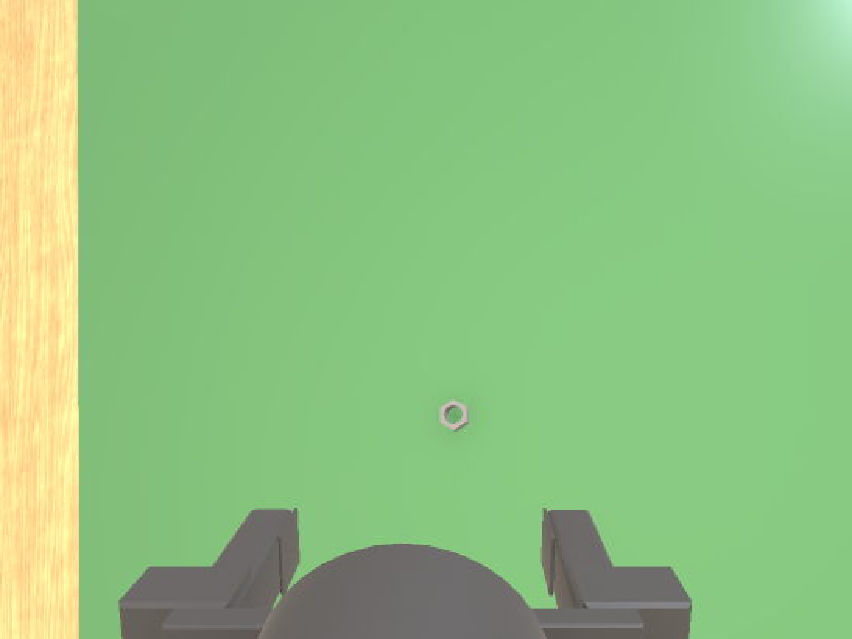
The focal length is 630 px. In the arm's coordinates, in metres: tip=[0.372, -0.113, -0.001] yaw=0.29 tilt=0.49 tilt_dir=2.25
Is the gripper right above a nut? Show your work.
Nut: pixel (447, 409)
Spot straight below the gripper: (454, 529)
Gap right in the picture ≈ -0.002 m
Gap up in the picture ≈ 0.041 m
Picture right, in the arm's axes = (cos(yaw), sin(yaw)) = (cos(0.29), sin(0.29)) = (0.958, 0.286)
Picture up, in the arm's axes = (-sin(yaw), cos(yaw)) = (-0.286, 0.958)
Move = gap right · picture right + gap up · picture up = -0.002 · (0.958, 0.286) + 0.041 · (-0.286, 0.958) = (-0.014, 0.039) m
Target = tip + move = (0.372, -0.113) + (-0.014, 0.039) = (0.358, -0.074) m
Distance to move = √((-0.014)² + 0.039²) = 0.041 m
Lined up (within 0.02 m)? 0.041 ≥ 0.02, so no
